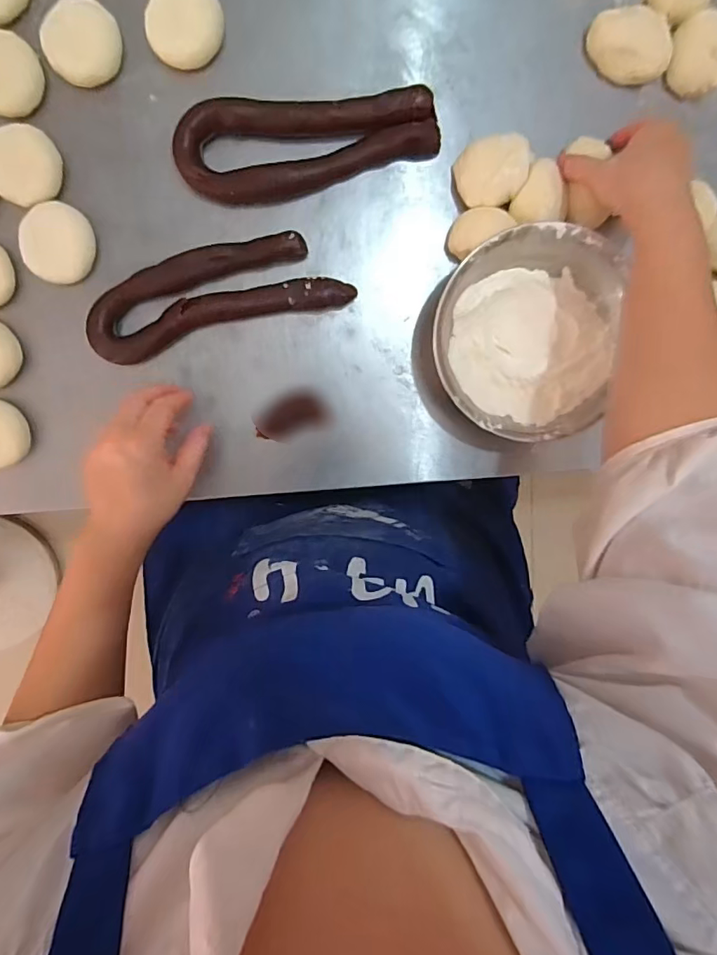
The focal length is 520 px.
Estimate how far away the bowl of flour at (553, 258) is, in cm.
49.5
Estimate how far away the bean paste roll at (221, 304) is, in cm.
49.9
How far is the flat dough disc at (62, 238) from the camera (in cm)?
48.8
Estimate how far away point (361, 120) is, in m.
0.47
